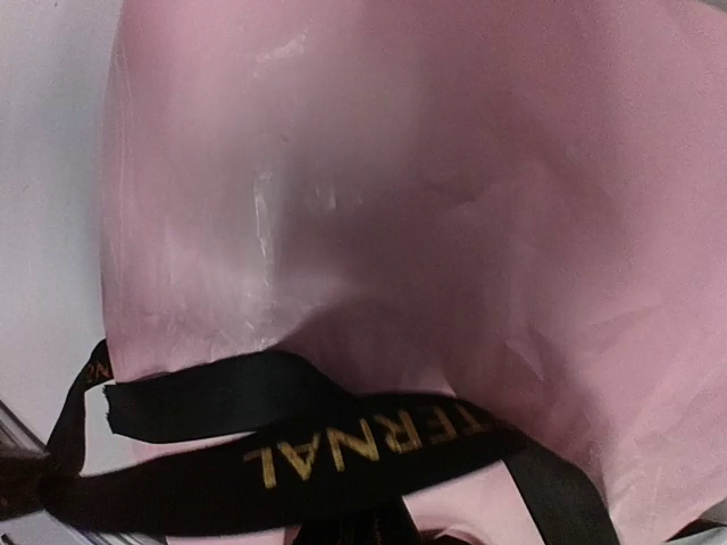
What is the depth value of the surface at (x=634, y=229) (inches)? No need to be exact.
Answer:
Its depth is about 4 in.
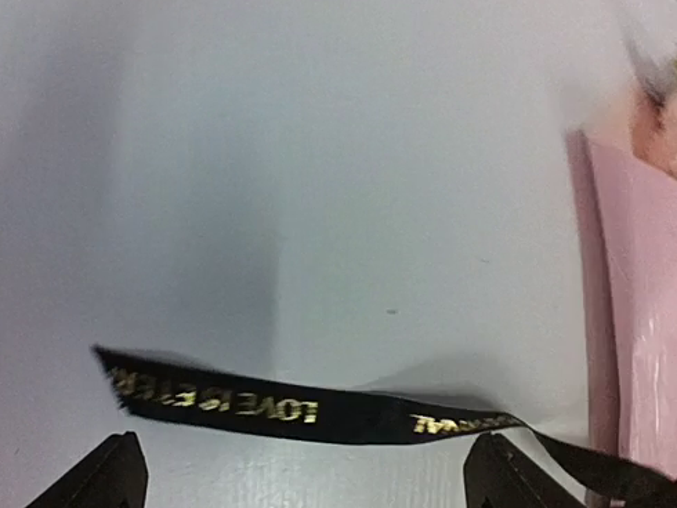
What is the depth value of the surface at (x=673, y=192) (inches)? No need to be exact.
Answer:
Its depth is about 9 in.
